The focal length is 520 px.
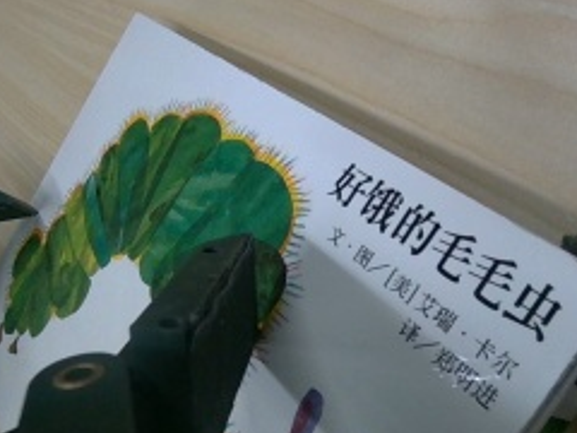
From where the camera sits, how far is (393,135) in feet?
0.479

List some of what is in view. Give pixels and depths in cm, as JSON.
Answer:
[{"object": "book", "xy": [381, 309], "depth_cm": 9.1}]

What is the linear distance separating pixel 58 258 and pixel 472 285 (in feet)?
0.539

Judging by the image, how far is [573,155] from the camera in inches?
4.64

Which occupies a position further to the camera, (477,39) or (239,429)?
(477,39)

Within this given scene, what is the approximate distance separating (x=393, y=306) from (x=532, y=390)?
27 millimetres

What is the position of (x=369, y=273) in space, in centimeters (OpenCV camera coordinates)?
(1.5, 1.0, 9.4)

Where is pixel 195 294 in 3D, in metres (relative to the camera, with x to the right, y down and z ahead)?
(-0.014, 0.012, 0.082)

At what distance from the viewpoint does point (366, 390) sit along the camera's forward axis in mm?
88

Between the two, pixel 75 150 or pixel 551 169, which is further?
pixel 75 150

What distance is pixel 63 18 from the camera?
0.812 feet

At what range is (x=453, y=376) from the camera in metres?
0.079

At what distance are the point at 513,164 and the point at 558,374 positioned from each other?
6.9cm

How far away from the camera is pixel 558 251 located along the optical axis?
0.074 metres

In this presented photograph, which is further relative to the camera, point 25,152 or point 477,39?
point 25,152

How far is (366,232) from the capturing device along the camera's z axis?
0.097 m

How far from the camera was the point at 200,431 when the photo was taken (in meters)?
0.074

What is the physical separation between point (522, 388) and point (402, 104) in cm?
9.3
